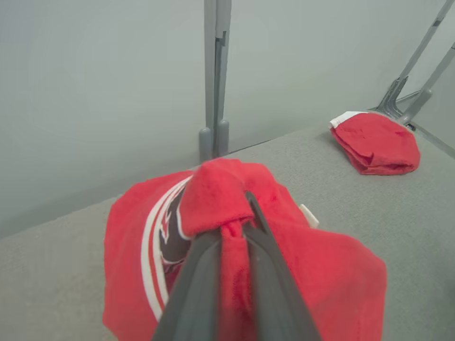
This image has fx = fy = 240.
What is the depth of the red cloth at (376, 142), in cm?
50.7
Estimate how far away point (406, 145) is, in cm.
48.3
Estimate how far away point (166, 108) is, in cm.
59.6
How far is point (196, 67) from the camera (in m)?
0.562
